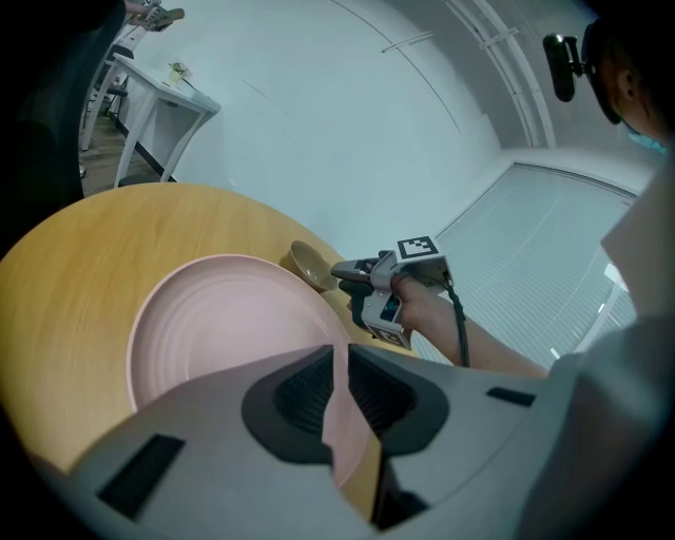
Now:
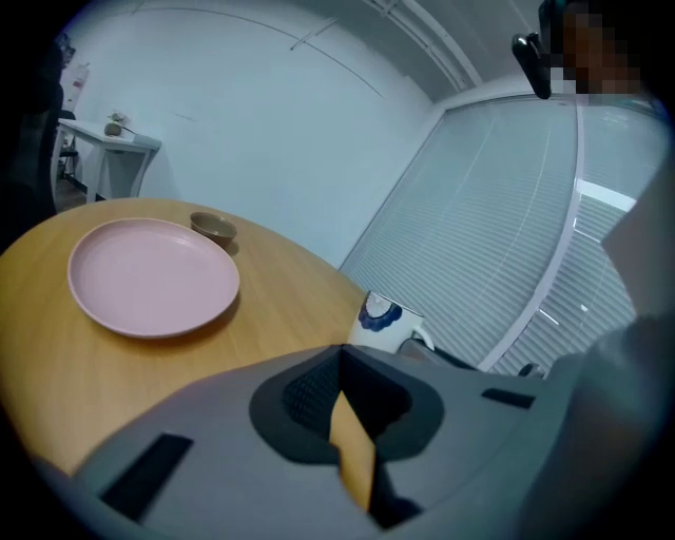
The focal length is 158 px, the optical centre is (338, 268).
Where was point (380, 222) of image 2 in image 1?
hidden
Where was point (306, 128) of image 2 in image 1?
[378, 139]
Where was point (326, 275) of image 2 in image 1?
hidden
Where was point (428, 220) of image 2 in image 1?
[475, 279]
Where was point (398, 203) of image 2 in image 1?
[447, 246]
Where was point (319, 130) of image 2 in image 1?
[390, 145]
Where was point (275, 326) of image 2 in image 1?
hidden
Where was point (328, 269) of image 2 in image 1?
hidden
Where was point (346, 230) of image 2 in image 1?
hidden
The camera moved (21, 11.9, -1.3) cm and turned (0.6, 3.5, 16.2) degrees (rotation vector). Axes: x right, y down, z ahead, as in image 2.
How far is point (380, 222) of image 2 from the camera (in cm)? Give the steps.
In image 1: hidden, so can't triangulate
Depth ≈ 112.7 cm
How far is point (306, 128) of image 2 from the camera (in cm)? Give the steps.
In image 1: (378, 139)
Lens distortion: too large to triangulate
Depth ≈ 97.7 cm
